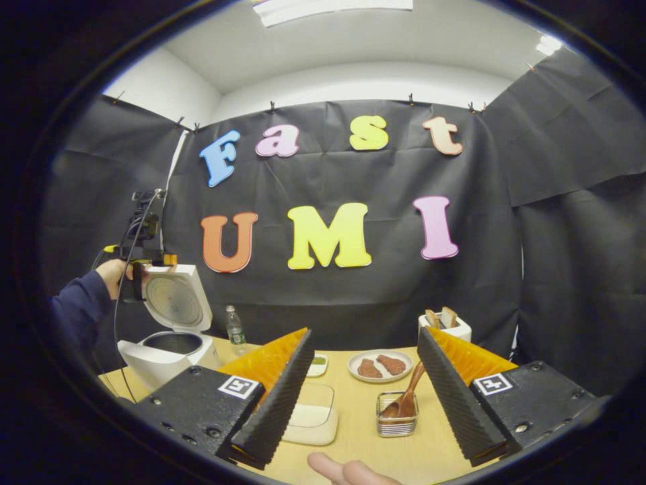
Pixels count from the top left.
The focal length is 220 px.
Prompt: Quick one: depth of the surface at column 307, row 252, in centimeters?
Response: 92.8 centimeters.

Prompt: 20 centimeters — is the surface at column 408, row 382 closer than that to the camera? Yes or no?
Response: No.

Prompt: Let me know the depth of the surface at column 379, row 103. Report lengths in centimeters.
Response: 98.5 centimeters.

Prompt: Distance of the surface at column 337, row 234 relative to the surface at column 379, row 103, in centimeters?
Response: 91.5 centimeters.

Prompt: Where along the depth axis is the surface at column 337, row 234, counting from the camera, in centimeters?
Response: 91.8 centimeters.

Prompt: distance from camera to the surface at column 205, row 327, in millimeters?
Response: 538 millimeters.

